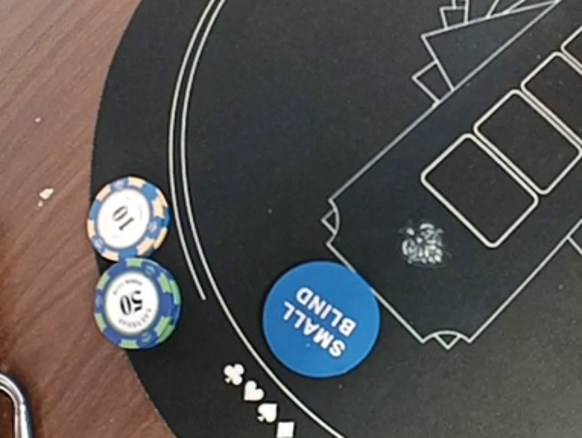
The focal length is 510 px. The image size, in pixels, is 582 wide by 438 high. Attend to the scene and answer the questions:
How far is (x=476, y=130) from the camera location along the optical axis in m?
0.22

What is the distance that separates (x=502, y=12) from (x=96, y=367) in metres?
0.27

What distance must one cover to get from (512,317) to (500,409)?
0.04 metres

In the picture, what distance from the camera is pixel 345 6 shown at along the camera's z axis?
253mm

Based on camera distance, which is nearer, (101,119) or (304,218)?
(304,218)

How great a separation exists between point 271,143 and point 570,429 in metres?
0.19

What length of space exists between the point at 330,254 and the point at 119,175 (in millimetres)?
114

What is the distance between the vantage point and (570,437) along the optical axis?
0.591 feet

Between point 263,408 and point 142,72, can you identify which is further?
point 142,72

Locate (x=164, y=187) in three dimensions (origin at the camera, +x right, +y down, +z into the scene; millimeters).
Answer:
(-61, -15, 242)

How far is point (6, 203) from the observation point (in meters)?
0.26

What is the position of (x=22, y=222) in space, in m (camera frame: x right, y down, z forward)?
(-0.148, 0.001, 0.256)

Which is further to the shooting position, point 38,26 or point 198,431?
point 38,26

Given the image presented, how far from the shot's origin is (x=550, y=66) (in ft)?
0.74

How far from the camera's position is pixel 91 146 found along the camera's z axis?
259mm

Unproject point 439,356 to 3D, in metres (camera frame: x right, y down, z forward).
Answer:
(0.061, 0.057, 0.200)

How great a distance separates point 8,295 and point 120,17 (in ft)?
0.55

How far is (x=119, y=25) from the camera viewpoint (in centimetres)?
27.9

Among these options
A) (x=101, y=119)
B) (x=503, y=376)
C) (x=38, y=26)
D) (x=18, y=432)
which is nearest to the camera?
(x=503, y=376)

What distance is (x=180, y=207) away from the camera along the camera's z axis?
9.36 inches

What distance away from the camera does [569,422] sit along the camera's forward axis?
0.18m

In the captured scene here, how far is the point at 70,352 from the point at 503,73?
0.25 m

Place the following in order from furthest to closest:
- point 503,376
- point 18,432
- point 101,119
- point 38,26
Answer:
point 38,26 → point 101,119 → point 18,432 → point 503,376
